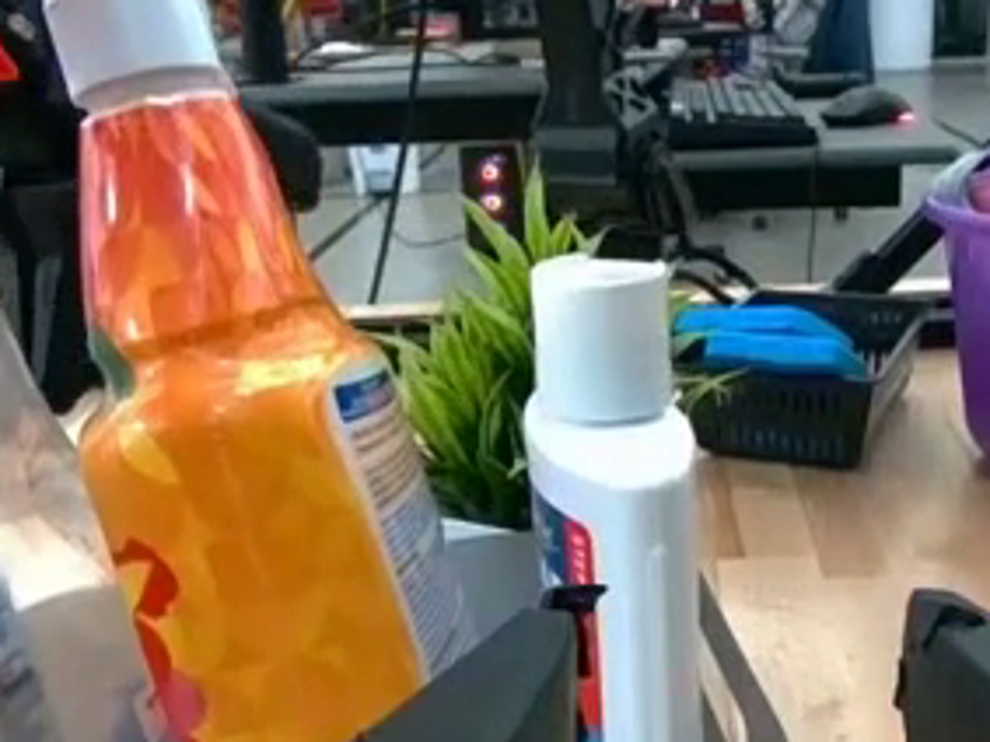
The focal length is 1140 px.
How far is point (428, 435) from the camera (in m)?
0.372
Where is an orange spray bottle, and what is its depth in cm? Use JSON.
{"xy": [250, 453], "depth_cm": 21.6}
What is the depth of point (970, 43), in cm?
420.6
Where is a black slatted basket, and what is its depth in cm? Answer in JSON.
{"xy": [799, 418], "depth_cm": 56.3}
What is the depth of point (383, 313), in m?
0.814
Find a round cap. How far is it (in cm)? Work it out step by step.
Position in the image: (599, 295)
Edges: (600, 259), (606, 420)
Span in pixels = √((606 − 600)² + (420 − 259)²) = 161 px
Actual span ≈ 3.1 cm
Distance = focal length × actual span / span in pixels = 1140 × 3.1 / 161 = 22.0 cm
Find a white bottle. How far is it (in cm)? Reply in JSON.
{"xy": [606, 428], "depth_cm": 21.7}
